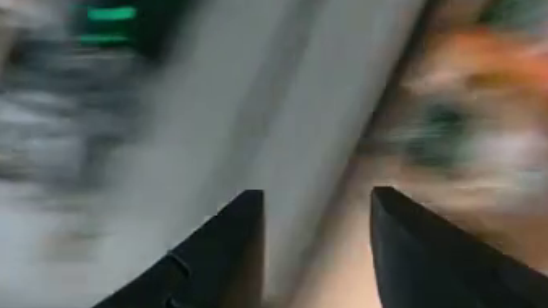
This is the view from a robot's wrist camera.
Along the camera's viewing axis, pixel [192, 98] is 246 centimeters out.
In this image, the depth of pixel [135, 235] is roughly 256 centimeters.
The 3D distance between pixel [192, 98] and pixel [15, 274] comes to 196 centimeters.
